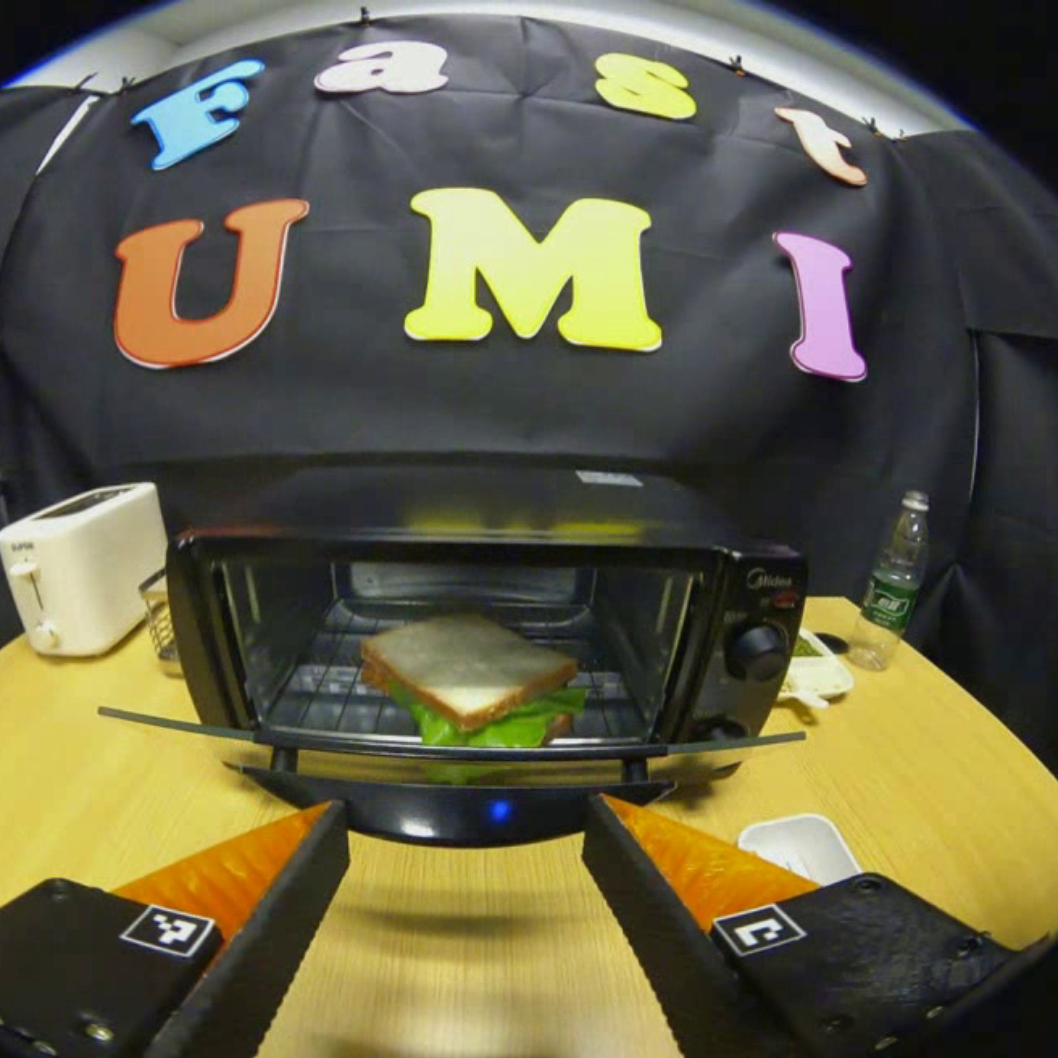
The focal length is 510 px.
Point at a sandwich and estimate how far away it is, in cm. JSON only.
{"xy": [474, 679], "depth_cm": 30.0}
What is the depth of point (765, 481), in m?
0.622
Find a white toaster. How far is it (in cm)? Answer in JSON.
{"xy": [81, 550], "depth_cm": 37.2}
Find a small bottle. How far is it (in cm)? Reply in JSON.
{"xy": [899, 570], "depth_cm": 37.6}
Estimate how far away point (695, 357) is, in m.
0.556
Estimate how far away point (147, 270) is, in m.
0.469
